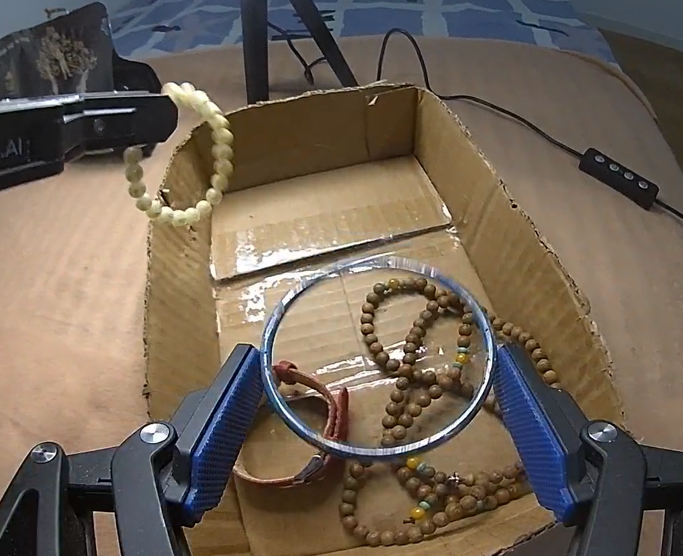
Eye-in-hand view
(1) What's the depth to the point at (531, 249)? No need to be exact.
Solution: Close to 7 inches.
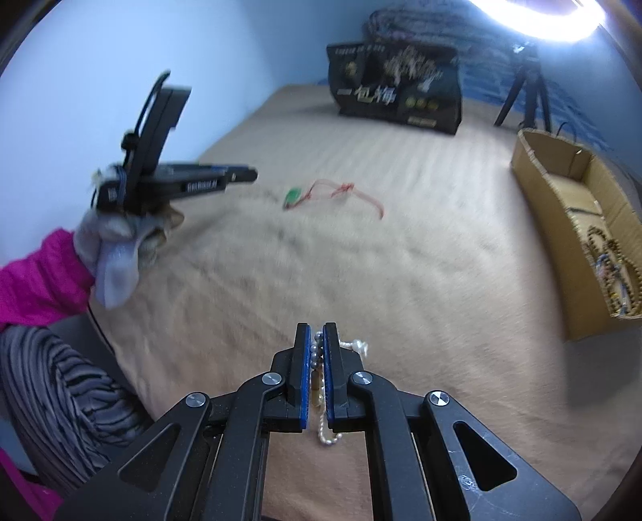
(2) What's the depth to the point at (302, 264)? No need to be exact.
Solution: Close to 10 inches.
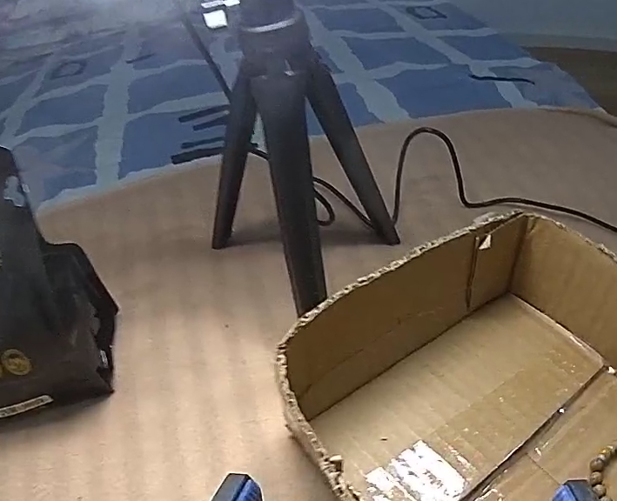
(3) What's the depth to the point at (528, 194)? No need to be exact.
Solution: Close to 15 inches.
